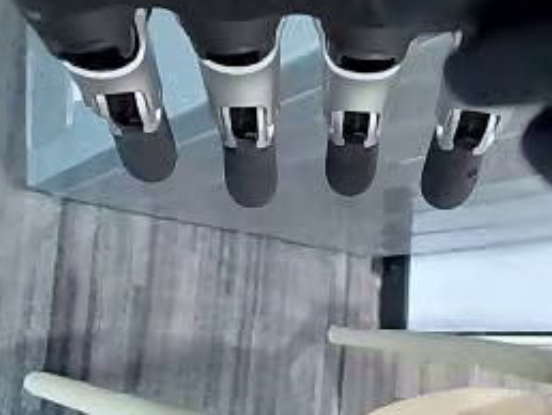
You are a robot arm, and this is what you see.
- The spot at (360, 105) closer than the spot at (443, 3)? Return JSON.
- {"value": false}
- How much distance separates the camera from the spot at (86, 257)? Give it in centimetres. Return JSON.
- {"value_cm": 67.9}
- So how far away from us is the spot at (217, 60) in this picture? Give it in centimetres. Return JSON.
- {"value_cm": 14.4}
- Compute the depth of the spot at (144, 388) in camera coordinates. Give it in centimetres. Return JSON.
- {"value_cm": 70.2}
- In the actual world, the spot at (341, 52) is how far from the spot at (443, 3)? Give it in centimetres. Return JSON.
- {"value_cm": 3.4}
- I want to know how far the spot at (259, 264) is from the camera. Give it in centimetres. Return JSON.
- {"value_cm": 80.5}
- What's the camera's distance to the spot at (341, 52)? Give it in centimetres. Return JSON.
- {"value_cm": 10.9}
